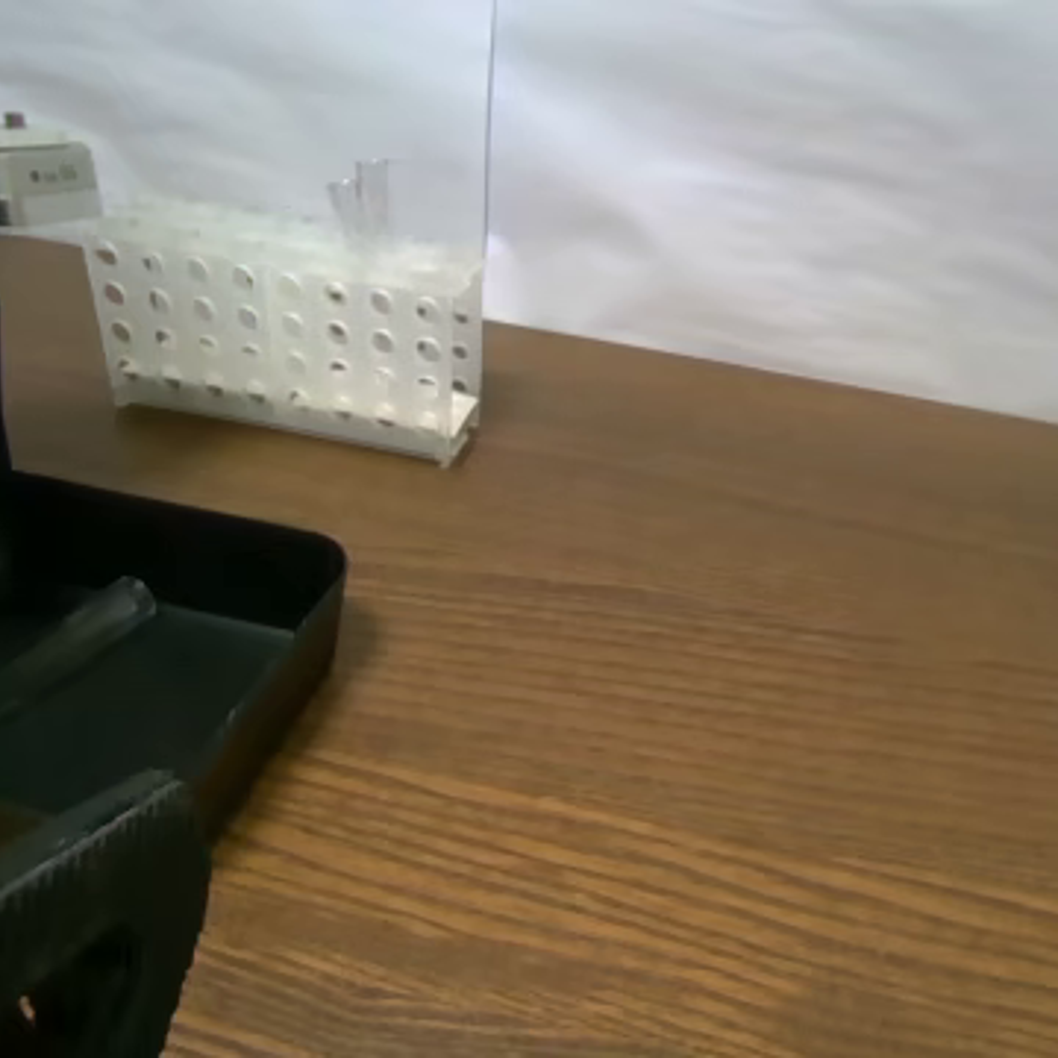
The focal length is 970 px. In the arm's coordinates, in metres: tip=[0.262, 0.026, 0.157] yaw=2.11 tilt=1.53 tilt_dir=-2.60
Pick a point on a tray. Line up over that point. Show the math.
Tray: at (171, 692)
Going straight down, the gripper lands: below the picture
Offset right in the picture: about -0.157 m
Offset up in the picture: about 0.186 m
Picture right, in the arm's axes = (cos(yaw), sin(yaw)) = (cos(2.11), sin(2.11)) = (-0.513, 0.858)
Picture up, in the arm's axes = (-sin(yaw), cos(yaw)) = (-0.858, -0.513)
Move = offset right * picture right + offset up * picture up = -0.157 * (-0.513, 0.858) + 0.186 * (-0.858, -0.513) = (-0.079, -0.230) m
New position = tip + move = (0.262, 0.026) + (-0.079, -0.230) = (0.183, -0.204) m
Length of the move = sqrt((-0.079)^2 + (-0.230)^2) = 0.243 m
Lined up before the move (within 0.02 m)? 0.243 >= 0.02, so no
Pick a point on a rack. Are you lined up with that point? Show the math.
Rack: at (289, 333)
Going straight down, the gripper lands: below the picture
Offset right in the picture: about -0.180 m
Offset up in the picture: about 0.378 m
Picture right, in the arm's axes = (cos(yaw), sin(yaw)) = (cos(2.11), sin(2.11)) = (-0.513, 0.858)
Picture up, in the arm's axes = (-sin(yaw), cos(yaw)) = (-0.858, -0.513)
Move = offset right * picture right + offset up * picture up = -0.180 * (-0.513, 0.858) + 0.378 * (-0.858, -0.513) = (-0.232, -0.348) m
New position = tip + move = (0.262, 0.026) + (-0.232, -0.348) = (0.030, -0.322) m
Length of the move = sqrt((-0.232)^2 + (-0.348)^2) = 0.418 m
Lined up (within 0.02 m)? 0.418 >= 0.02, so no
